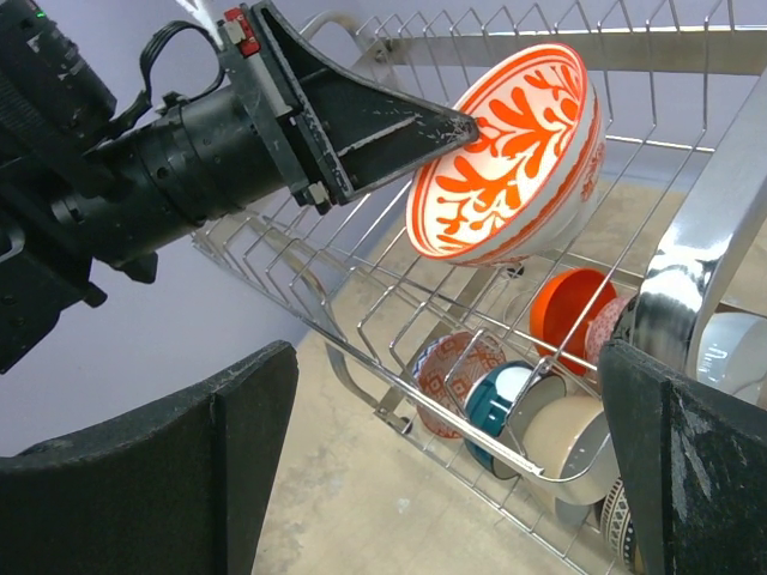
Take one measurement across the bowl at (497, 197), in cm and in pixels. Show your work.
True size ≈ 11.0 cm
Edges: (458, 264), (578, 56)
Size in the image = sqrt((578 - 458)^2 + (264 - 56)^2) = 240 px
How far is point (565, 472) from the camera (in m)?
0.41
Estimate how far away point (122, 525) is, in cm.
7.0
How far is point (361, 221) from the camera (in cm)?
92.3
